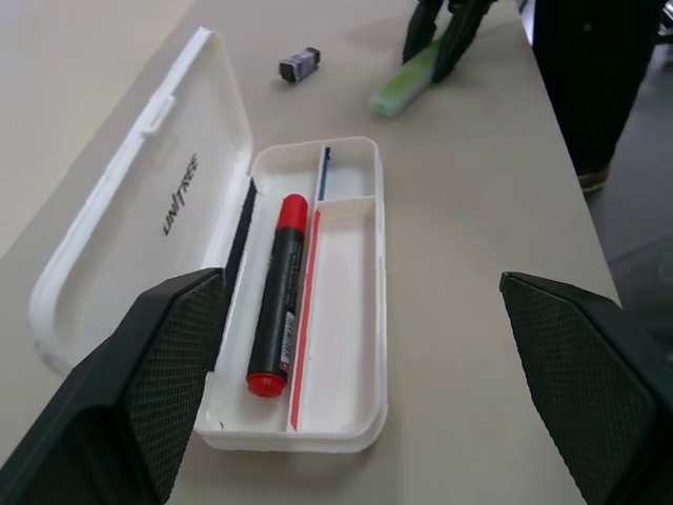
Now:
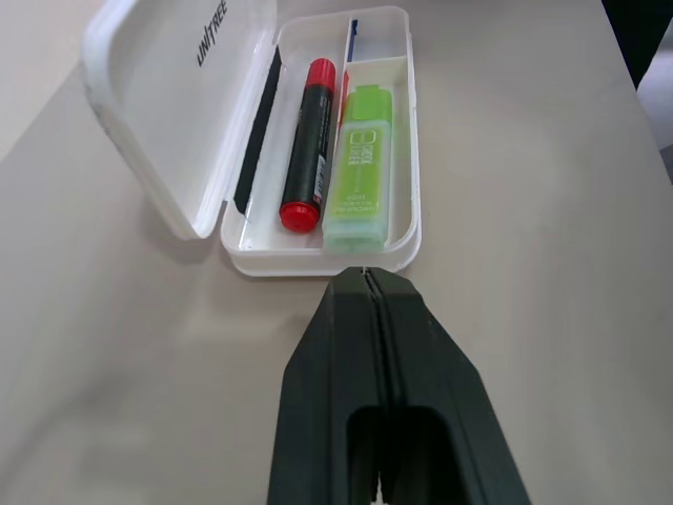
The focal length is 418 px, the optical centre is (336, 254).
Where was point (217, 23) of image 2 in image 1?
[186, 183]
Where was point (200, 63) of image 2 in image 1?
[166, 232]
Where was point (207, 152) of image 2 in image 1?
hidden
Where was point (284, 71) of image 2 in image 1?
[260, 198]
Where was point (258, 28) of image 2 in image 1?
[233, 163]
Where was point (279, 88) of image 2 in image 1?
[253, 219]
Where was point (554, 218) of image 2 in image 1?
[520, 386]
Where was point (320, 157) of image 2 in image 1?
[288, 314]
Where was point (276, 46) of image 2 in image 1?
[250, 179]
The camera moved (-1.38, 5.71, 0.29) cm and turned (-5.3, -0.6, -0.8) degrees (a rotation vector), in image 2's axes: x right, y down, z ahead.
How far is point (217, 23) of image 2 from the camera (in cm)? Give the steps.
In image 1: (186, 183)
Lens distortion: small
Corrected for the turn = (186, 183) rotated by (5.3, 0.6, 0.8) degrees = (189, 141)
Shift in y = 141 - 23 = 118 px
Pixels from centre = 141 - 254 = -113 px
Depth = (focal length × move down - pixels from centre × move ahead) / shift = (418 × 5.71 - (-113) × 0.29) / 118 = (2386.78 - (-32.77)) / 118 = 2419.55 / 118 = 20.5 cm
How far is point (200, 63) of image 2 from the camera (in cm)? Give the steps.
In image 1: (166, 232)
Lens distortion: small
Corrected for the turn = (166, 232) rotated by (5.3, 0.6, 0.8) degrees = (170, 191)
Shift in y = 191 - 63 = 128 px
Pixels from centre = 191 - 254 = -63 px
Depth = (focal length × move down - pixels from centre × move ahead) / shift = (418 × 5.71 - (-63) × 0.29) / 128 = (2386.78 - (-18.27)) / 128 = 2405.05 / 128 = 18.8 cm
